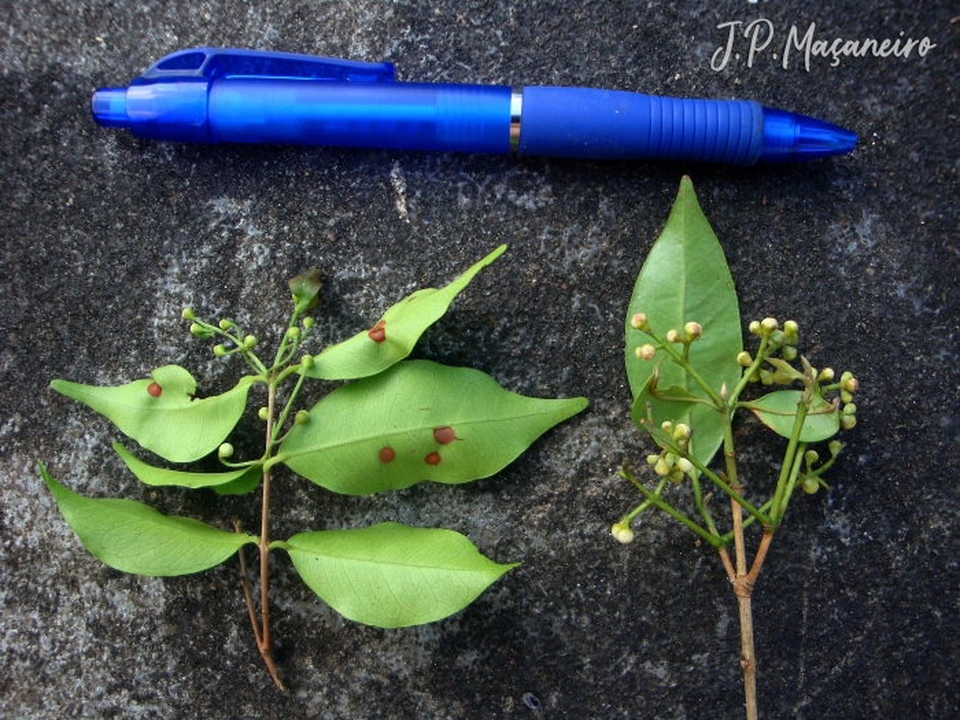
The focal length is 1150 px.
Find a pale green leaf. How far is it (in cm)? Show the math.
Pixel: (413, 427)
Edges: (268, 462), (586, 405)
Span in pixels = sqrt((586 - 268)^2 + (462 - 405)^2) = 323 px
True span ≈ 6.0 cm
Depth = focal length * true span / span in pixels = 1150 * 6.0 / 323 = 21.4 cm
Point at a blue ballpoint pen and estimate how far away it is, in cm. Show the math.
Pixel: (442, 114)
Edges: (96, 92), (853, 141)
Span in pixels = sqrt((853 - 96)^2 + (141 - 92)^2) = 759 px
True span ≈ 14.2 cm
Depth = focal length * true span / span in pixels = 1150 * 14.2 / 759 = 21.5 cm
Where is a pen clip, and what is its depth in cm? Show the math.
Pixel: (261, 67)
Edges: (137, 78), (392, 70)
Span in pixels = sqrt((392 - 137)^2 + (78 - 70)^2) = 255 px
True span ≈ 4.9 cm
Depth = focal length * true span / span in pixels = 1150 * 4.9 / 255 = 22.1 cm
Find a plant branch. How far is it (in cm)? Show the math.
Pixel: (265, 549)
Edges: (270, 384), (279, 686)
Span in pixels = sqrt((279 - 270)^2 + (686 - 384)^2) = 302 px
True span ≈ 5.8 cm
Depth = focal length * true span / span in pixels = 1150 * 5.8 / 302 = 22.1 cm
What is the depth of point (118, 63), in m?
0.225
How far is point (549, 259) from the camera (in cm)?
22.3
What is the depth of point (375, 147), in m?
0.221
